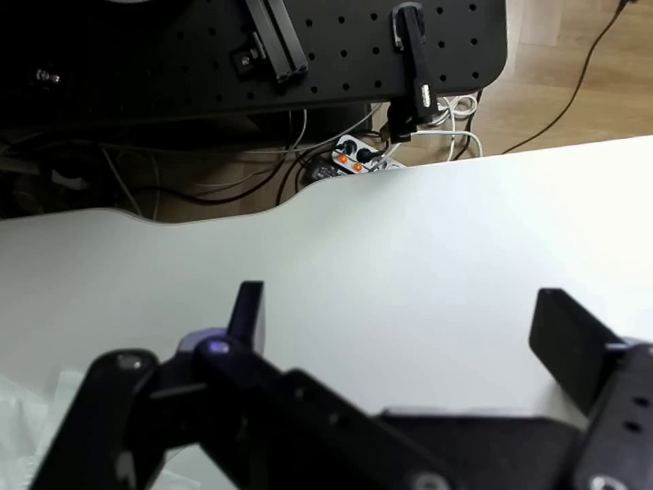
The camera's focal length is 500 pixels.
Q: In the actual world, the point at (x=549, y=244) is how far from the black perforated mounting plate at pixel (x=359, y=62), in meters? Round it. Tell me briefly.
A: About 0.30 m.
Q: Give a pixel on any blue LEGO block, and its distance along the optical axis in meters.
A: This photo doesn't show any blue LEGO block.
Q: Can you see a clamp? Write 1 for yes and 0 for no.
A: 1
